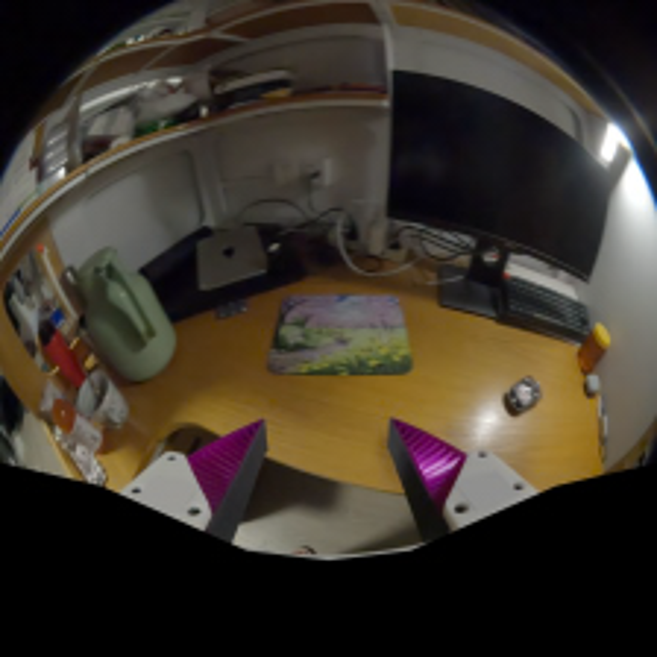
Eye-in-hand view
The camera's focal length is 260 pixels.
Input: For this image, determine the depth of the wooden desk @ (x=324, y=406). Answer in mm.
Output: 409mm
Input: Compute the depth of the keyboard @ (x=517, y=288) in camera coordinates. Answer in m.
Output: 0.510m
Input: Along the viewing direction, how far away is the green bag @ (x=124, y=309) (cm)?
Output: 29.8cm
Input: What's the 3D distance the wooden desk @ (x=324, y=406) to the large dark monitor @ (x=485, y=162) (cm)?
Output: 53.6cm
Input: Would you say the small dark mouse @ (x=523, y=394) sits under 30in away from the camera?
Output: yes
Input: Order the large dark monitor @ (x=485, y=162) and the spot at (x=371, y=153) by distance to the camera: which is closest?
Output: the large dark monitor @ (x=485, y=162)
